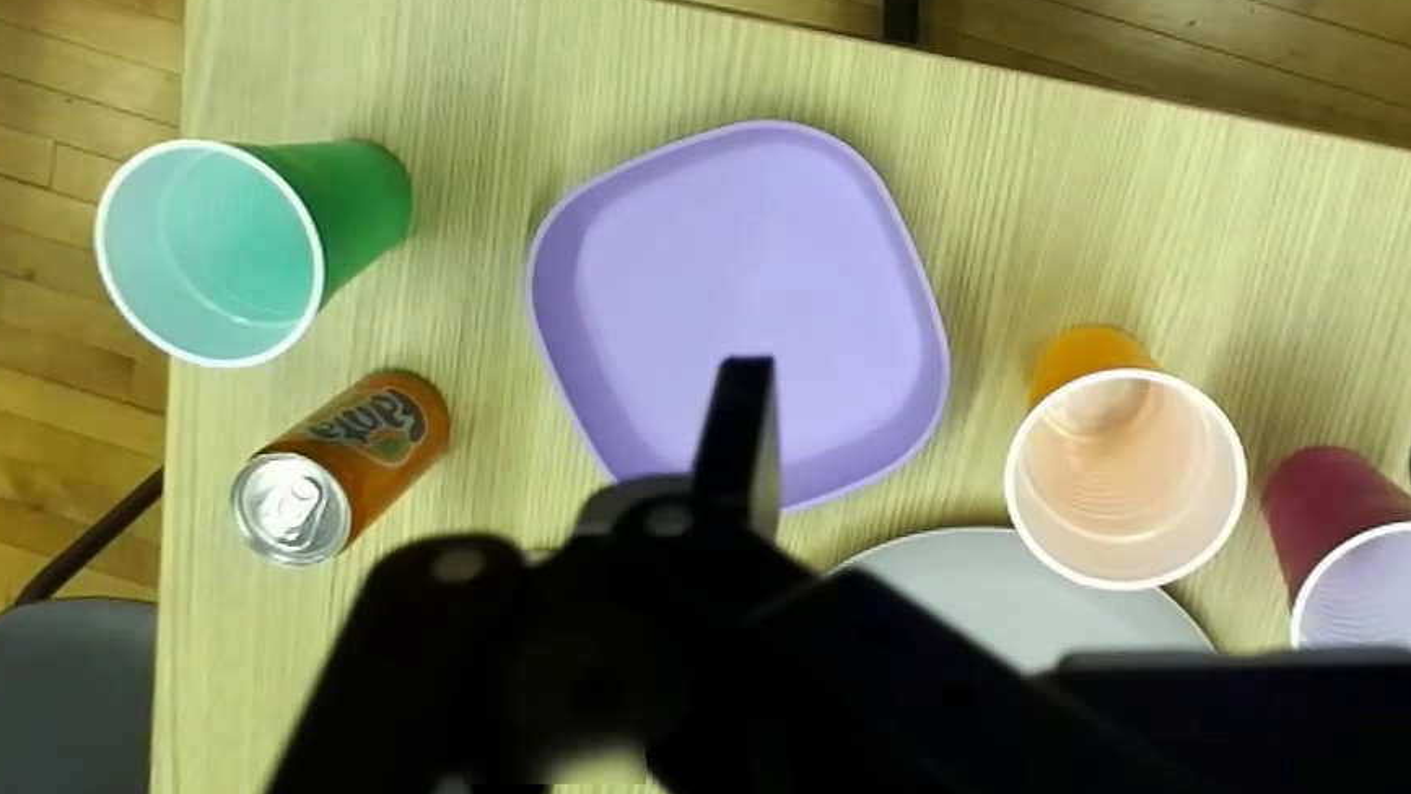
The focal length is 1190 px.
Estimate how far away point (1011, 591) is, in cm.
60.5
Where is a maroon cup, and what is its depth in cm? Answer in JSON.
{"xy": [1335, 513], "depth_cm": 50.4}
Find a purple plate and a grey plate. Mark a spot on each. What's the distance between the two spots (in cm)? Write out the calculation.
Purple plate: pixel (734, 293), depth ≈ 58.2 cm
Grey plate: pixel (1026, 588), depth ≈ 60.4 cm
Gap across the image ≈ 20.8 cm
Depth gap = 60.4 − 58.2 = 2.2 cm
Total distance = √(gap across the image² + depth gap²) = √(20.8² + 2.2²) = 20.9 cm
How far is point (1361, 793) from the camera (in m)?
0.085
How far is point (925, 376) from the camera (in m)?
0.575
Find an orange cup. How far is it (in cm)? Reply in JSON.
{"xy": [1123, 490], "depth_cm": 53.3}
